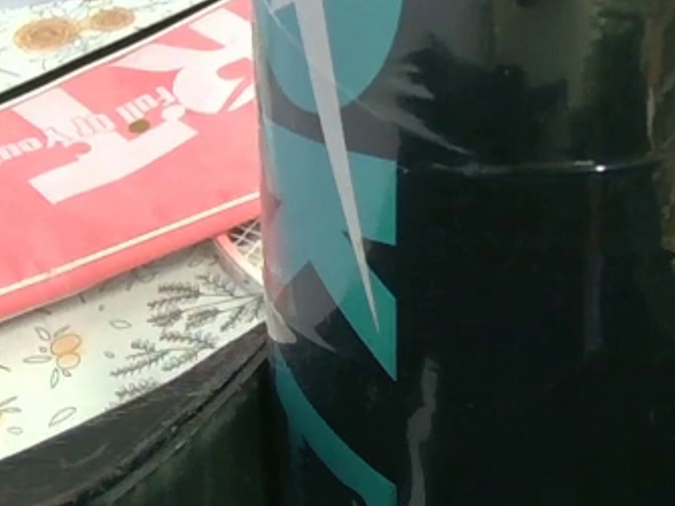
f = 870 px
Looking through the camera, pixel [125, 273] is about 46 centimetres away.
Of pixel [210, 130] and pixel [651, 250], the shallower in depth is pixel [651, 250].
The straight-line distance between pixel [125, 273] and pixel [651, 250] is 40 centimetres.
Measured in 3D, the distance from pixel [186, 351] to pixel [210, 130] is 13 centimetres.
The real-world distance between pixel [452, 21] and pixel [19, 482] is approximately 6 centimetres.
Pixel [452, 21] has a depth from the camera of 8 centimetres.
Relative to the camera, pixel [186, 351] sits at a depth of 42 centimetres.
